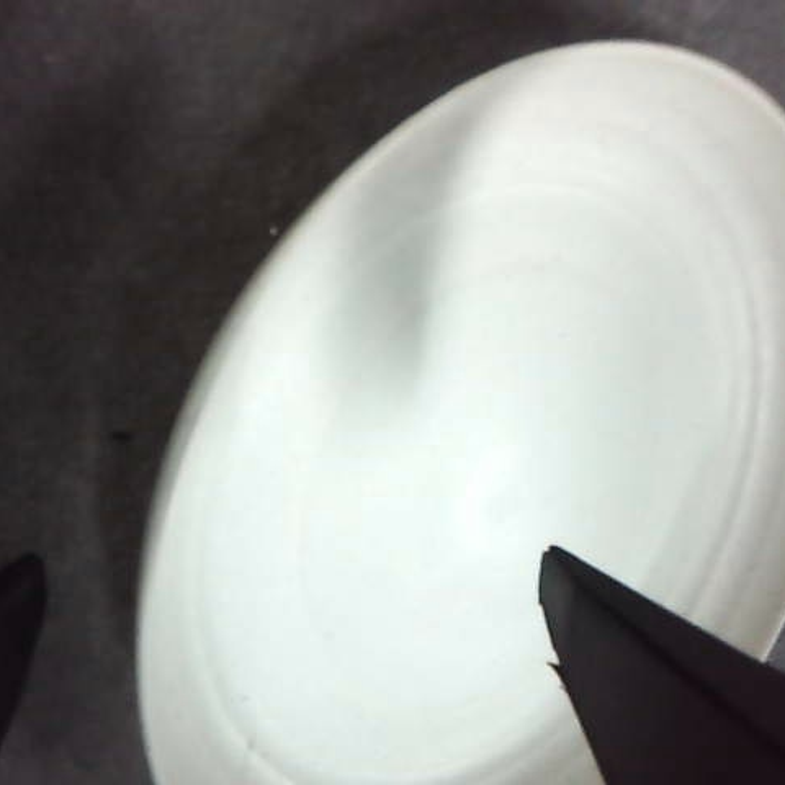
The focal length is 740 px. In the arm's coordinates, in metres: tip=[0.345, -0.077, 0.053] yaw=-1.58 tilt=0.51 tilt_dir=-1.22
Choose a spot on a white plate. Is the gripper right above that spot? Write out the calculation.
White plate: at (520, 342)
Where the gripper would land: (243, 525)
Gap right in the picture ≈ 0.074 m
Gap up in the picture ≈ 0.031 m
Picture right, in the arm's axes = (cos(yaw), sin(yaw)) = (cos(-1.58), sin(-1.58)) = (-0.009, -1.000)
Picture up, in the arm's axes = (-sin(yaw), cos(yaw)) = (1.000, -0.009)
Move = gap right × picture right + gap up × picture up = 0.074 × (-0.009, -1.000) + 0.031 × (1.000, -0.009) = (0.030, -0.074) m
Goal = tip + move = (0.345, -0.077) + (0.030, -0.074) = (0.375, -0.151) m
Length of the move = √(0.030² + (-0.074)²) = 0.080 m
Lined up (within 0.02 m)? 0.080 ≥ 0.02, so no
